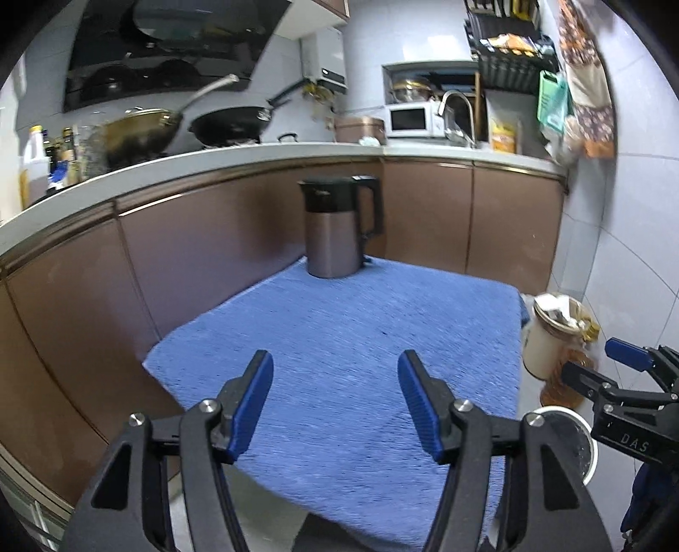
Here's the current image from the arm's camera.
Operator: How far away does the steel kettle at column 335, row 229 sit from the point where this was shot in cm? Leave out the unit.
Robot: 59.8
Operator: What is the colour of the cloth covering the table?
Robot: The cloth covering the table is blue.
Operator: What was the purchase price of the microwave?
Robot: The purchase price of the microwave cannot be determined from the photo.
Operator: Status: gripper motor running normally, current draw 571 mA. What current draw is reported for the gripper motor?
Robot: The reported current draw of the gripper motor is 571 mA.
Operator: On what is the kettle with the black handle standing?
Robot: The kettle is standing on a table covered with a cloth.
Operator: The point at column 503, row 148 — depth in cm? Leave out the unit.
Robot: 114.4
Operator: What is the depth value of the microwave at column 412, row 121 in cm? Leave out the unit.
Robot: 141.6
